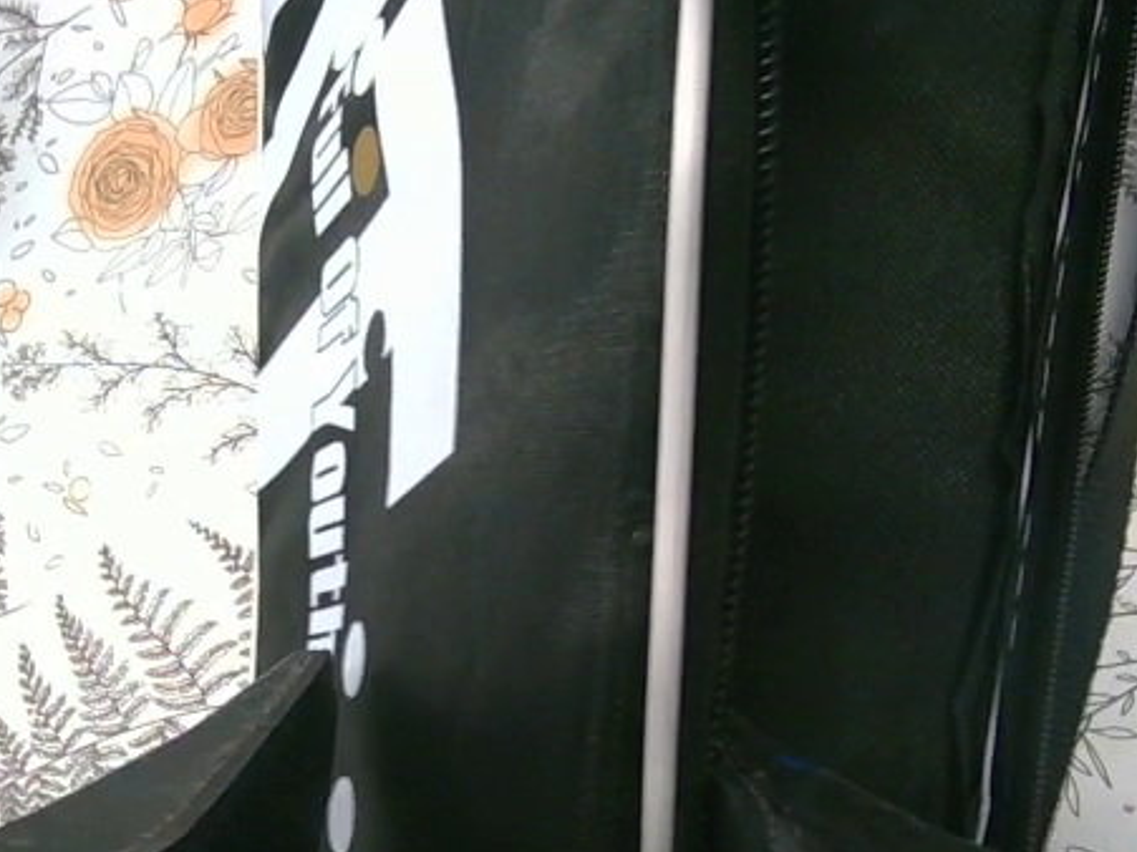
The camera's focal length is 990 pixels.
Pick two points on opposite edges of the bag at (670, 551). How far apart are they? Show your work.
Physical size ≈ 16.7 cm
Opposite edges: (264, 555), (1118, 548)
Size in the image = √((1118 - 264)² + (555 - 548)²) = 854 px
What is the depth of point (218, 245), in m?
0.272
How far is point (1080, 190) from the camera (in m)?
0.186
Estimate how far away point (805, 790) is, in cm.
9.5
